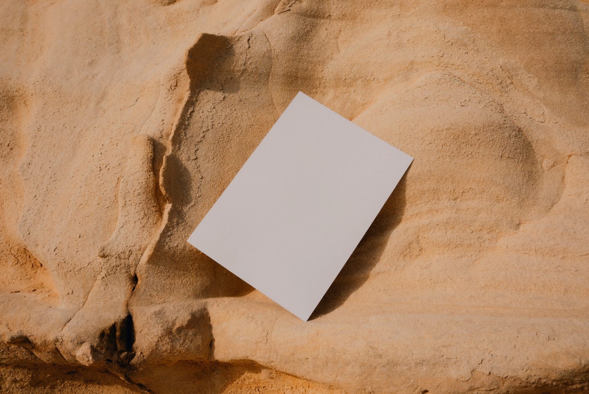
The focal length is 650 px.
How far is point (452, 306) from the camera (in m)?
0.625
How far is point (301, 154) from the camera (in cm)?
71.4
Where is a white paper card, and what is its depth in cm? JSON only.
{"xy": [301, 205], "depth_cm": 69.5}
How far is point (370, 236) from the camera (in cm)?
69.6
